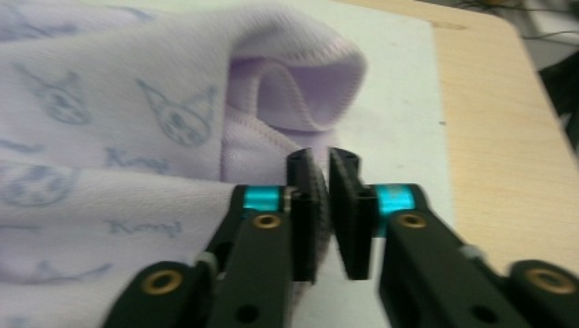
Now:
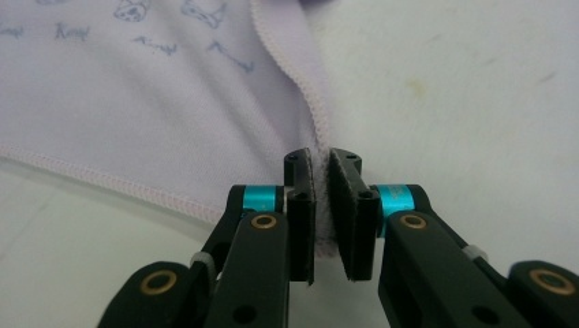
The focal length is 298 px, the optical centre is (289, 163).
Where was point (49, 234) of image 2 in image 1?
out of view
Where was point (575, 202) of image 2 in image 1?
out of view
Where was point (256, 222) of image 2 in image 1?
on the gripper
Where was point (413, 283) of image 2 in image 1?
on the gripper
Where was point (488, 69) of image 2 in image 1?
out of view
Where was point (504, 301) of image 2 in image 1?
on the gripper
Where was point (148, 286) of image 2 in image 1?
on the gripper
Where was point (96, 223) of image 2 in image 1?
out of view
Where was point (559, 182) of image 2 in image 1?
out of view
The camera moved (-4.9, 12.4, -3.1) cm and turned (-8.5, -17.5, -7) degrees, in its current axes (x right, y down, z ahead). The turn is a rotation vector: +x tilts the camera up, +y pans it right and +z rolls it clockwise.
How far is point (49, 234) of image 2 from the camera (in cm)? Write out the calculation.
Same point in image 1: out of view, so can't triangulate
Depth by eye ≈ 12.3 cm
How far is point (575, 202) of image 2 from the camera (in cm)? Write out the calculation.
Same point in image 1: out of view, so can't triangulate
Depth by eye ≈ 10.4 cm
